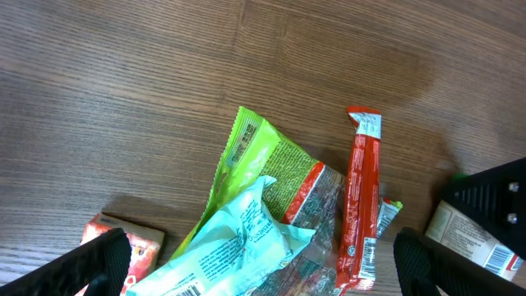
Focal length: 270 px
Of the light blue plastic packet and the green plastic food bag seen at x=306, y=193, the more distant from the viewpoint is the green plastic food bag.
